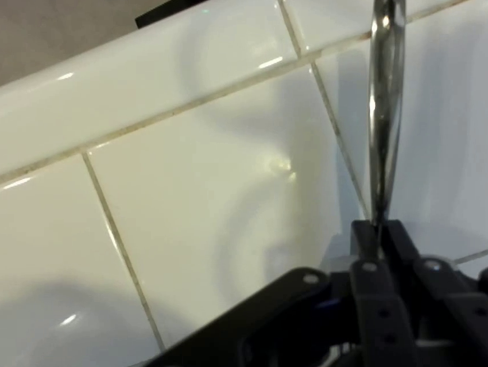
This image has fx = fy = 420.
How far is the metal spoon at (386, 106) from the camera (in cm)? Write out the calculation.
Actual size ≈ 1.2 cm
Edge pixels: (368, 106), (401, 107)
Size in the image = √((401 - 368)² + (107 - 106)²) = 33 px
Depth = focal length × actual size / size in the image = 420 × 1.2 / 33 = 15.3 cm
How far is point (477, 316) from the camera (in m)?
0.097
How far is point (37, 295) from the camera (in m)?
0.205
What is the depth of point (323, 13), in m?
0.180
